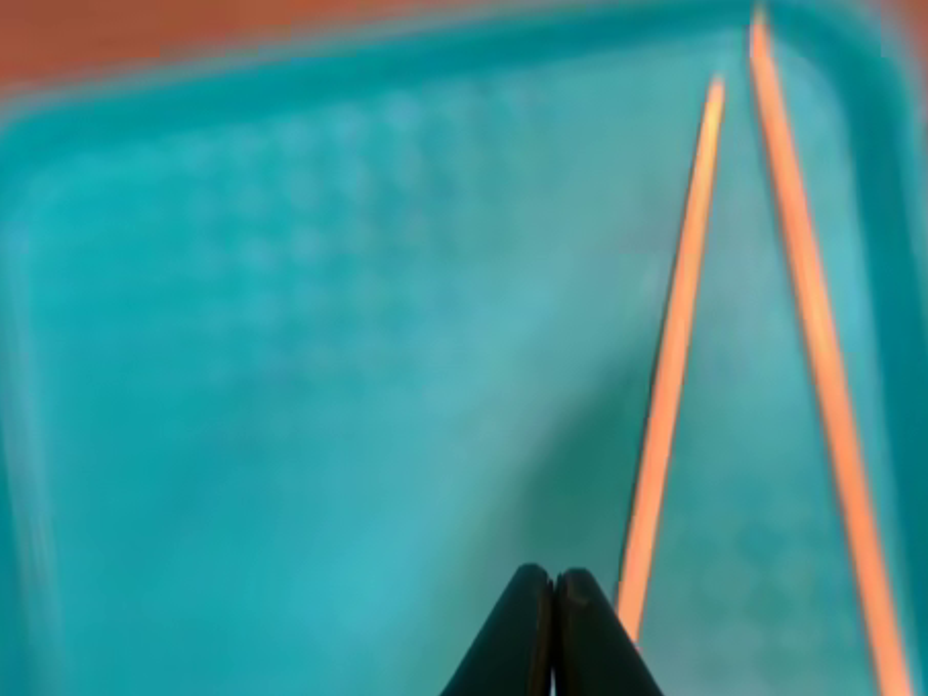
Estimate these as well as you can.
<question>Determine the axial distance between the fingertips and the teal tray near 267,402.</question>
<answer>109 mm</answer>
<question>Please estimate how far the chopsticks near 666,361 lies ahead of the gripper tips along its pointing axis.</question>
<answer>100 mm</answer>
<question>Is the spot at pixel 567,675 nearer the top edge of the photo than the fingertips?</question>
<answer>no</answer>
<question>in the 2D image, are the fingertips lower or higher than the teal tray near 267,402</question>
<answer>lower</answer>
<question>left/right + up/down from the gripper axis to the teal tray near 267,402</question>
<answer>left 89 mm; down 30 mm</answer>
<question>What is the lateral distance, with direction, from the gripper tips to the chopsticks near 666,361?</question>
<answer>right 32 mm</answer>
